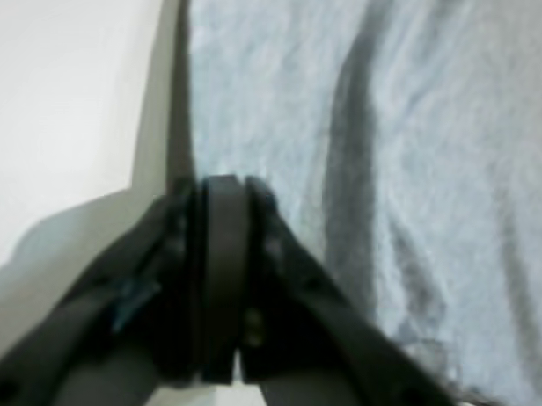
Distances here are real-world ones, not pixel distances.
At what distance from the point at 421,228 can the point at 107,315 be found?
0.161m

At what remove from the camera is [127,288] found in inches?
3.15

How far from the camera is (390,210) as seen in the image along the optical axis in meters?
0.192

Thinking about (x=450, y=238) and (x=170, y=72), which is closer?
(x=170, y=72)

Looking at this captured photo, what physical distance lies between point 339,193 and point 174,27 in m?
0.078

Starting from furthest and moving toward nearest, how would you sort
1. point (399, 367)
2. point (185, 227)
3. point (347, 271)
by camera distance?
point (347, 271) > point (185, 227) > point (399, 367)

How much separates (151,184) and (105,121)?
21mm

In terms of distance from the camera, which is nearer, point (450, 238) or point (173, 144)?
point (173, 144)

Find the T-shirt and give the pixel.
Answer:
[438,178]

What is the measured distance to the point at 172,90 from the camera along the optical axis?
0.435 feet

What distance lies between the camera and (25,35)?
0.351 ft

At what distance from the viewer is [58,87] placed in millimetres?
112

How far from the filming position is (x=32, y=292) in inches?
4.17

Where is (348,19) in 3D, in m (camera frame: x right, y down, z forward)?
(0.027, -0.066, 0.182)

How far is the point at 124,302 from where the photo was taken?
0.078 metres

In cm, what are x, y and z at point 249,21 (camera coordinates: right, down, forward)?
(-0.7, -5.6, 15.3)

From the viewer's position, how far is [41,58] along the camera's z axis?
0.109 metres

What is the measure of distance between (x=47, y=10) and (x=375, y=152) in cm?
11.5
